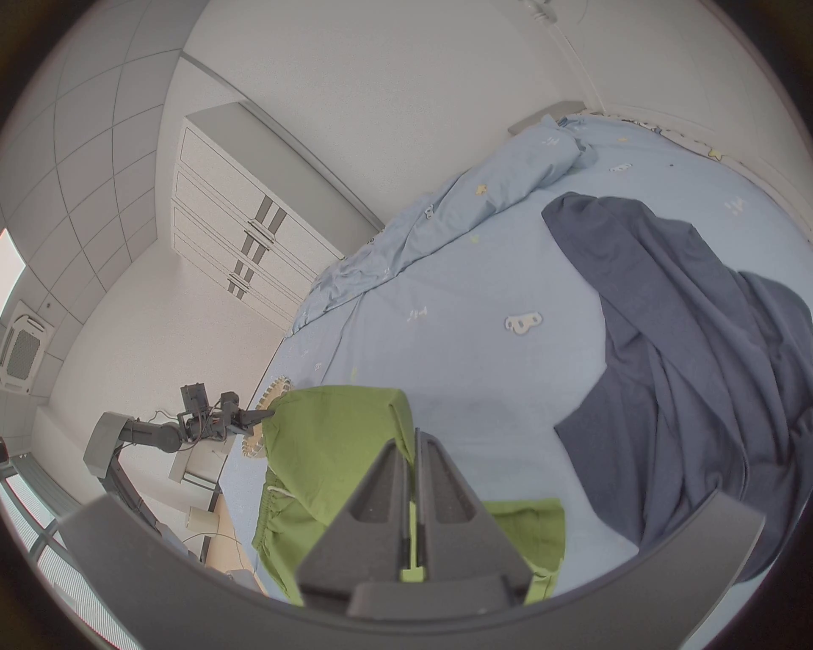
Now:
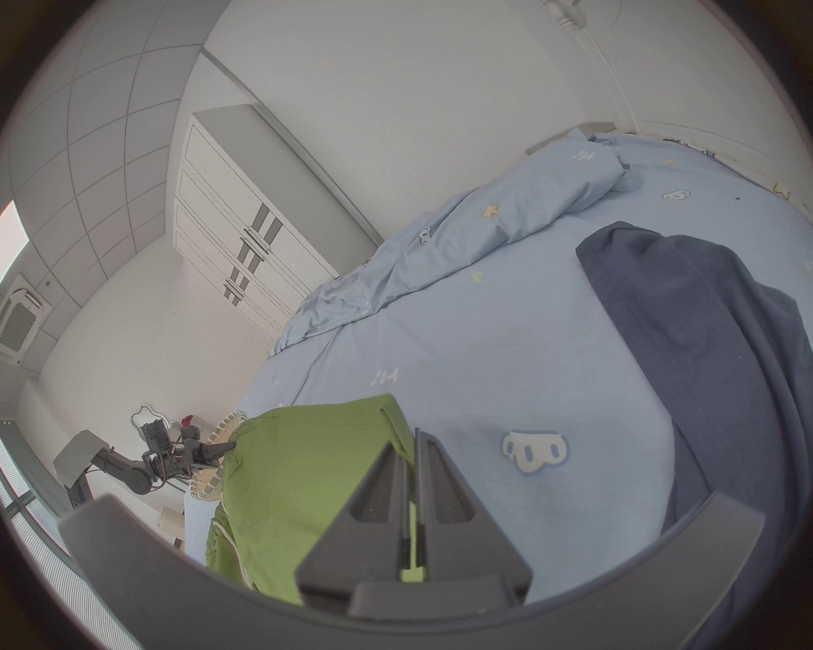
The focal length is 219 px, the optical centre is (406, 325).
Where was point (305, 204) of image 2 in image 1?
[305, 193]
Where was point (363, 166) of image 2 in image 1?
[356, 153]
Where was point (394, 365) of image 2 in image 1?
[422, 305]
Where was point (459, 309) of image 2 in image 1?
[465, 261]
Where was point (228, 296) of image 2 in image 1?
[232, 290]
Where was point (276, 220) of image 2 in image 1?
[280, 210]
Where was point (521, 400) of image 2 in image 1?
[512, 301]
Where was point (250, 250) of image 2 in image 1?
[255, 242]
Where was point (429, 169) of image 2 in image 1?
[419, 152]
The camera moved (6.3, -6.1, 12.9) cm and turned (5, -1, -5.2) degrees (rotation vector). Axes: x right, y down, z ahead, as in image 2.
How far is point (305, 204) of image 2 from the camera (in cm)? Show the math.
In image 1: (305, 193)
Lens distortion: too large to triangulate
Depth ≈ 120.6 cm
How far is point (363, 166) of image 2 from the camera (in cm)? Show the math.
In image 1: (356, 153)
Lens distortion: too large to triangulate
Depth ≈ 123.4 cm
